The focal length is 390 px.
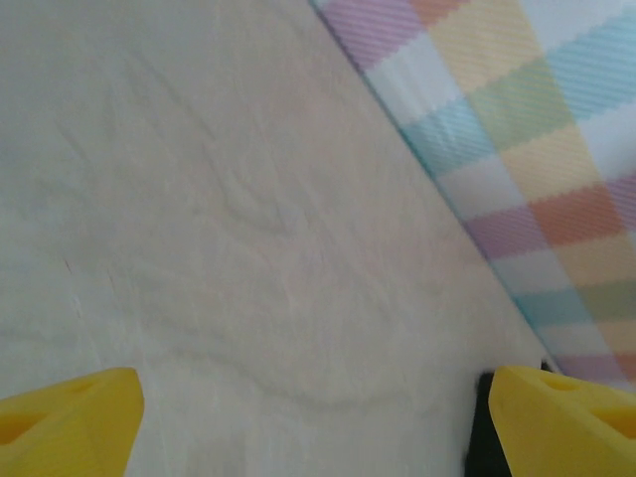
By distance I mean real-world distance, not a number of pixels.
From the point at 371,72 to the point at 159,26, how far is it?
270 mm

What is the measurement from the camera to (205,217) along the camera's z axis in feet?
0.912

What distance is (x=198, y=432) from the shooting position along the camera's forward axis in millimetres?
240

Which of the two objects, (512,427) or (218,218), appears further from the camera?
(218,218)

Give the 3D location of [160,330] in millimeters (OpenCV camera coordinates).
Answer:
(-93, 56, 239)

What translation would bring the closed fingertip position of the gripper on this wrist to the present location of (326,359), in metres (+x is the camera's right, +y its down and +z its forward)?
(0.011, 0.064, 0.232)

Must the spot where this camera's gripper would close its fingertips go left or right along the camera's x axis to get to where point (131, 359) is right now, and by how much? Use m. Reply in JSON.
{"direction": "left", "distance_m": 0.105}

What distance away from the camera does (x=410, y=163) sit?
1.626 feet

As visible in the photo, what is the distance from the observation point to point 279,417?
0.923 ft

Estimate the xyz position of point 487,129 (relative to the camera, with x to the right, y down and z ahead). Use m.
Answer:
(0.213, -0.134, 0.472)

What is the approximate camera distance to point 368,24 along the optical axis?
44.2cm

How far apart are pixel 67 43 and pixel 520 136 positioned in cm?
45.8

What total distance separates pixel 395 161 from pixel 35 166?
364mm

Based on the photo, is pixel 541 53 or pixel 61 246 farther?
pixel 541 53

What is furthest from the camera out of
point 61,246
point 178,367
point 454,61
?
point 454,61

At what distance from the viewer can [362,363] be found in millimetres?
352

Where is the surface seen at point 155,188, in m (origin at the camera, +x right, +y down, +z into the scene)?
(-0.104, -0.034, 0.258)

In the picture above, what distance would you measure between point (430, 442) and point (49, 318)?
35.8 centimetres

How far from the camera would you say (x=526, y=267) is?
594 millimetres

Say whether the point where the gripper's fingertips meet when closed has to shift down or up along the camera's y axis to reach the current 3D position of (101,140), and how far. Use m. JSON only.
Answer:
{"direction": "up", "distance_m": 0.097}

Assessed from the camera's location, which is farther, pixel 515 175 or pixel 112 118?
pixel 515 175

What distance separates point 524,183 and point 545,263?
149 millimetres

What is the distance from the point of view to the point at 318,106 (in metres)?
0.395

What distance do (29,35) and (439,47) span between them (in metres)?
0.380

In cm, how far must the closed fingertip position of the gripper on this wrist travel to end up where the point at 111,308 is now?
17.5

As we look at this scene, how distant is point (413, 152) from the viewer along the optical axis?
1.730 feet

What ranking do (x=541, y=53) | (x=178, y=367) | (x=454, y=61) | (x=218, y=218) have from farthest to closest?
(x=454, y=61)
(x=541, y=53)
(x=218, y=218)
(x=178, y=367)
